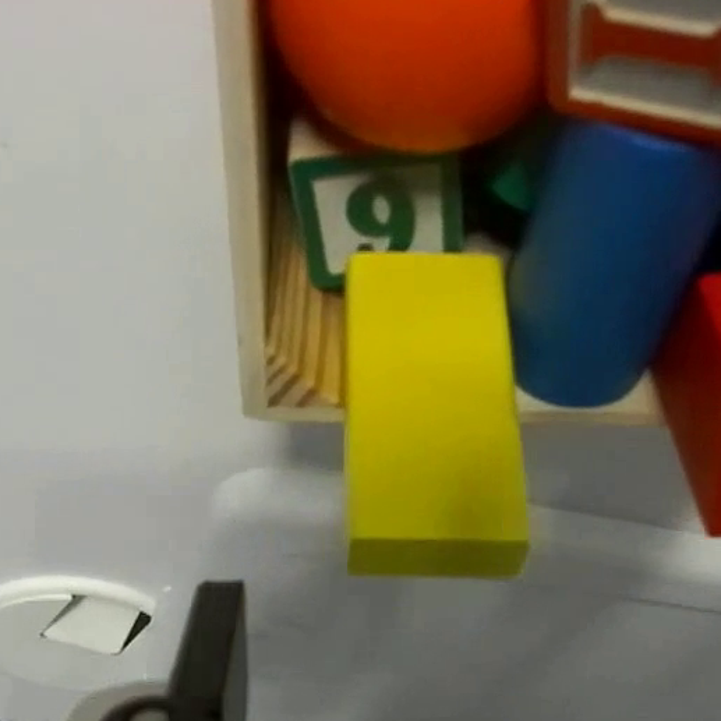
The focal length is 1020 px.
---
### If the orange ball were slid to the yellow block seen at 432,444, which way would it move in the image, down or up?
down

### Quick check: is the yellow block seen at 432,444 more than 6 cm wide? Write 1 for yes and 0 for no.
0

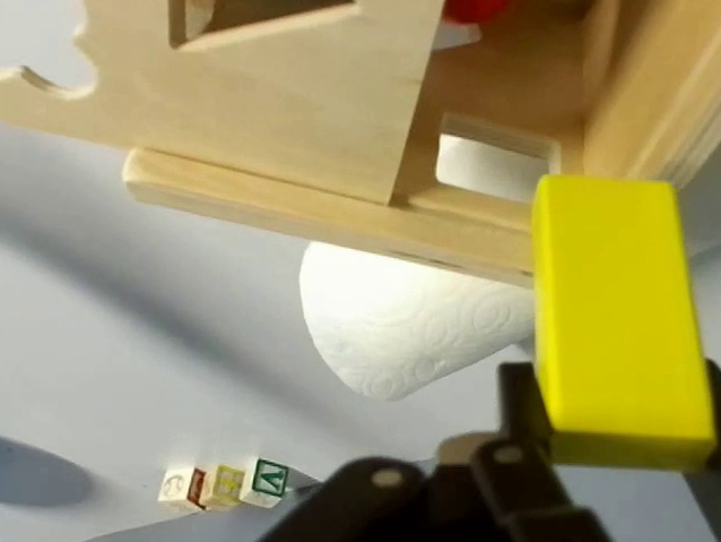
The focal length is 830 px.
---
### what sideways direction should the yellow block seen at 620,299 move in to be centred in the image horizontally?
left

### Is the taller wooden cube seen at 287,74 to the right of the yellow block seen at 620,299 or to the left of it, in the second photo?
left

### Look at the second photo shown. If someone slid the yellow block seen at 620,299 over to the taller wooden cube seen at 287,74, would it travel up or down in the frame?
up

